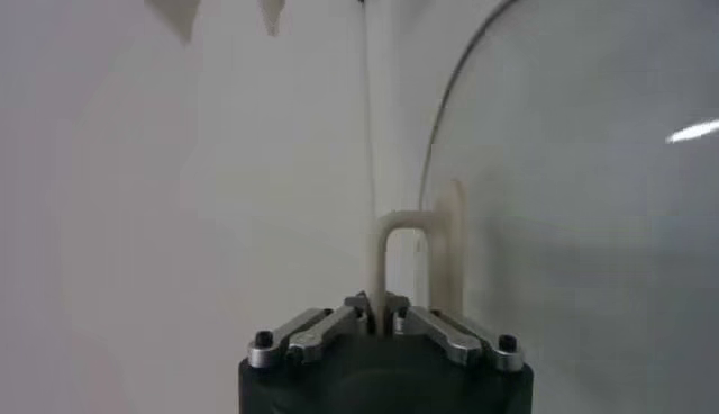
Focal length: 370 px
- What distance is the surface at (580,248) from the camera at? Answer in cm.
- about 16.0cm
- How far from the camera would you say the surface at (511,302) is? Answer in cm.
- about 21.4cm
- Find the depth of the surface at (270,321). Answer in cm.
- about 53.9cm
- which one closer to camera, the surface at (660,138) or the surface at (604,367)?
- the surface at (660,138)
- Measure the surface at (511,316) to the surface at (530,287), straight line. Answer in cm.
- about 2.8cm
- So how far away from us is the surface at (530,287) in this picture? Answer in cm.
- about 19.7cm
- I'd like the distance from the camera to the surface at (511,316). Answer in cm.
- about 21.5cm
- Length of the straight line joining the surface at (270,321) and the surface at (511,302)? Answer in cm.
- about 40.8cm
